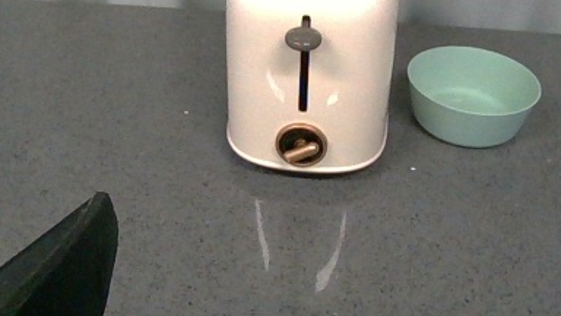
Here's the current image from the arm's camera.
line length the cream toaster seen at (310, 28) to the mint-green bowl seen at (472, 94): 26.7 centimeters
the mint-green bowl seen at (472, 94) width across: 11.4 centimeters
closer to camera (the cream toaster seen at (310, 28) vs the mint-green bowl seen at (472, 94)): The cream toaster
